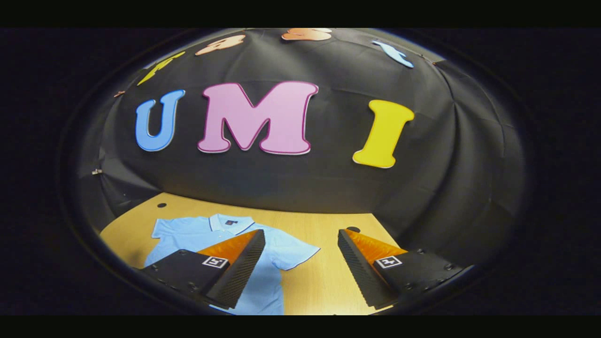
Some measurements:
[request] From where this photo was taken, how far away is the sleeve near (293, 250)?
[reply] 39.7 cm
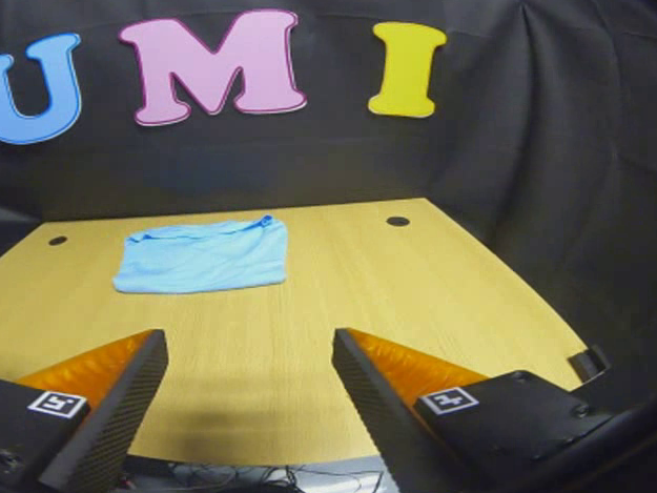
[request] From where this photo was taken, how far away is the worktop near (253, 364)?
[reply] 44.5 cm
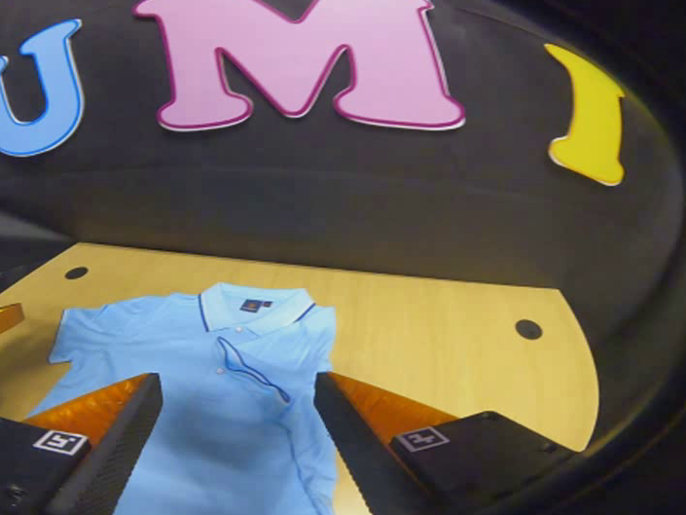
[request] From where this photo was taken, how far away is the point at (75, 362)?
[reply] 29.4 cm
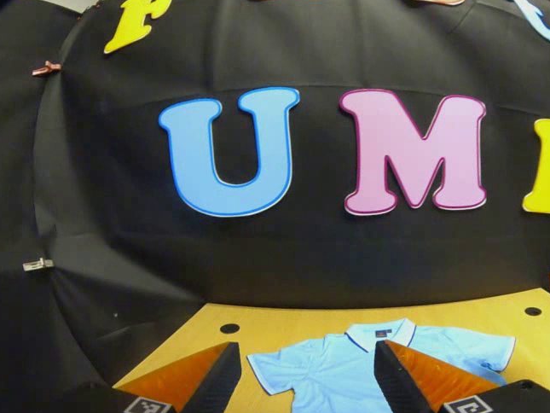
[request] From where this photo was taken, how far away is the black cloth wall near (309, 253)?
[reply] 64.6 cm
